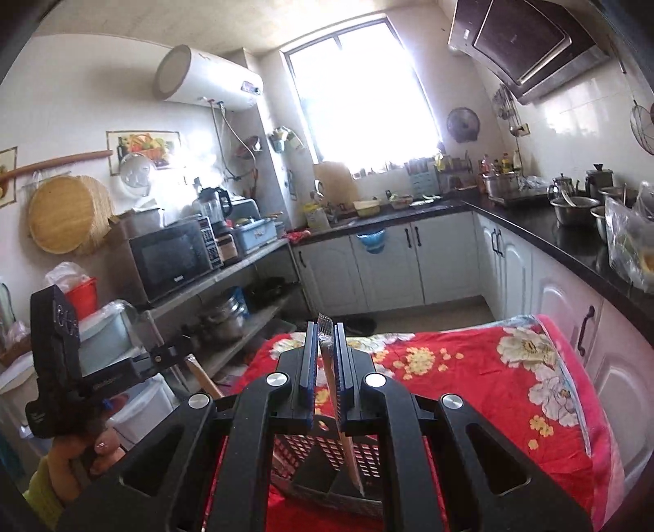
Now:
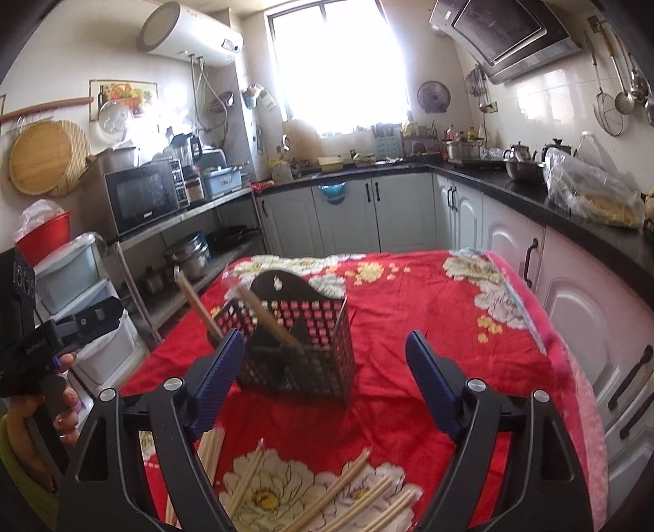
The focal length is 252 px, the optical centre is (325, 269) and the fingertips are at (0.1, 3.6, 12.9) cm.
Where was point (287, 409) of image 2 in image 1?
[334, 524]
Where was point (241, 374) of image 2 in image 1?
[284, 487]
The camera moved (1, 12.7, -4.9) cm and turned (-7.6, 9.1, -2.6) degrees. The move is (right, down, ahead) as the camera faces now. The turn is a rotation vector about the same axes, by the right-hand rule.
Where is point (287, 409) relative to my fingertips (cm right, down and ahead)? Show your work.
Match in image 1: (334, 524)
Lens distortion: too large to triangulate
Depth by eye ≈ 29.1 cm
Right of the camera ≈ -4.9 cm
Down from the camera ≈ 18.3 cm
From the fingertips = (right, down, depth) − fingertips = (-4.9, 18.3, 29.1) − (0.1, 3.6, 12.9) = (-5.0, 14.7, 16.2) cm
Is that point where the fingertips would close? no
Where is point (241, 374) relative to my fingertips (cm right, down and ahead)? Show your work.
Match in image 1: (284, 487)
Lens distortion: too large to triangulate
Depth by eye ≈ 32.6 cm
Right of the camera ≈ -12.1 cm
Down from the camera ≈ 15.2 cm
From the fingertips = (right, down, depth) − fingertips = (-12.1, 15.2, 32.6) − (0.1, 3.6, 12.9) = (-12.2, 11.6, 19.7) cm
Is that point where the fingertips would close? no
